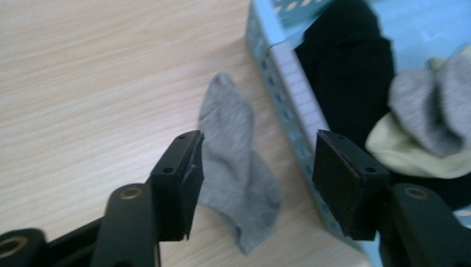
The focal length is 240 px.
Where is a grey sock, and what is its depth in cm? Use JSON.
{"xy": [239, 189], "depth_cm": 19.6}
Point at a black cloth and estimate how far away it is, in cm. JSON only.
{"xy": [343, 52], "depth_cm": 20.6}
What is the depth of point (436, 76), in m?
0.20
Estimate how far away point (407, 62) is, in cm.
23.5
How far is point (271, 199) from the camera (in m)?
0.20
